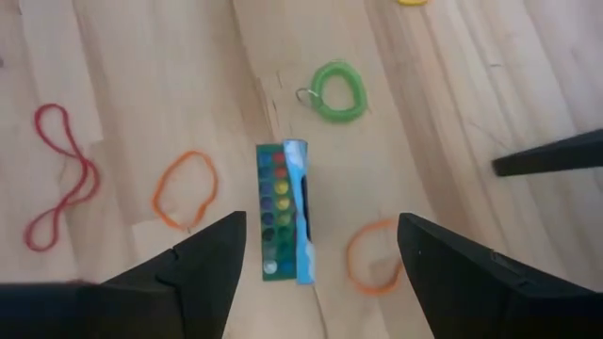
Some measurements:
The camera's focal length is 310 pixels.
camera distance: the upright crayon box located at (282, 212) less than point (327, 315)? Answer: Yes.
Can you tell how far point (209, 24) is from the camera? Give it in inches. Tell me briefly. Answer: The distance between the lens and point (209, 24) is 10.6in.
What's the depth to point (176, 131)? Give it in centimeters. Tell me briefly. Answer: Looking through the camera, point (176, 131) is about 26.1cm away.
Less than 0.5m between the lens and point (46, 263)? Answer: Yes.
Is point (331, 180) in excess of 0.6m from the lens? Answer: No.
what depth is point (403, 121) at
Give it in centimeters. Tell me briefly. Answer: In camera coordinates, point (403, 121) has a depth of 26.2cm.
